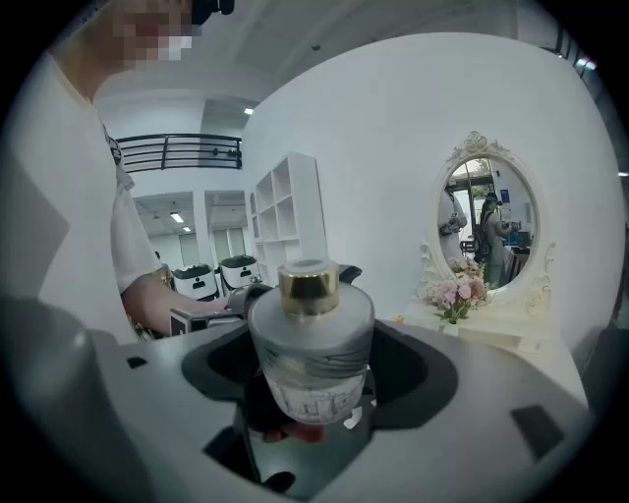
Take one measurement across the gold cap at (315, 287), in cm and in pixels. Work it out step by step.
Physical span ≈ 2.6 cm
Edges: (279, 287), (337, 287)
Span in the image = 337 - 279 = 58 px
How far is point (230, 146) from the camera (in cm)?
254.7
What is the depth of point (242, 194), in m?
2.863
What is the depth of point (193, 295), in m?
1.495
